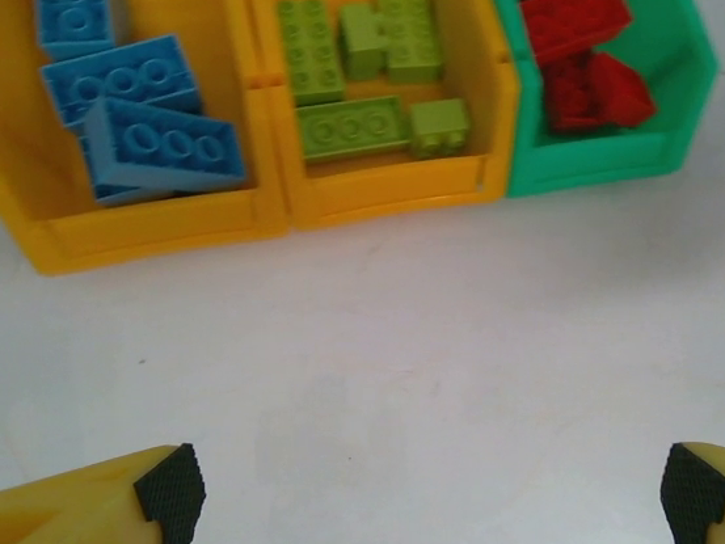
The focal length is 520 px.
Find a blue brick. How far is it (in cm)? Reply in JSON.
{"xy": [150, 72], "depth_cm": 25.4}
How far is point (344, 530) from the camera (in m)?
0.268
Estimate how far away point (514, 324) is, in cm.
31.1
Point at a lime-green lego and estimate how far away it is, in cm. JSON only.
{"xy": [316, 75], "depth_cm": 29.6}
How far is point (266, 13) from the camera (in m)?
0.237
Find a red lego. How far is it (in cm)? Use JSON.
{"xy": [574, 17], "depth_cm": 30.1}
